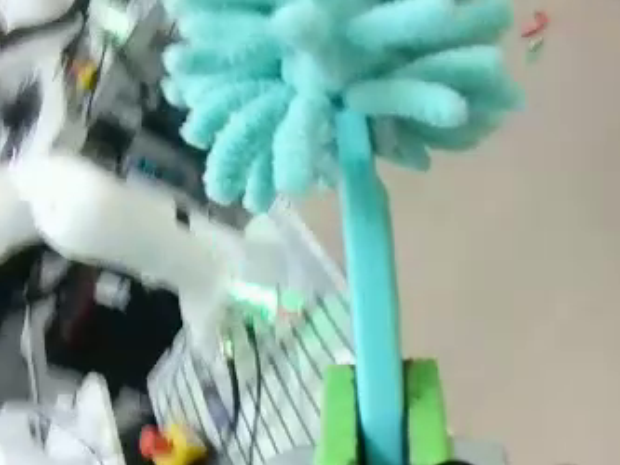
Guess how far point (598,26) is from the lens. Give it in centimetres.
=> The camera is 54.9 centimetres from point (598,26).
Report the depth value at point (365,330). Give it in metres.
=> That's 0.139 metres.
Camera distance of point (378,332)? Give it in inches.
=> 5.5 inches from the camera.
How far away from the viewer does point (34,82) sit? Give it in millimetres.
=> Close to 2754 millimetres.
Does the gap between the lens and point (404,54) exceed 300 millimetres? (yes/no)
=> no
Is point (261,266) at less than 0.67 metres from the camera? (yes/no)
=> no
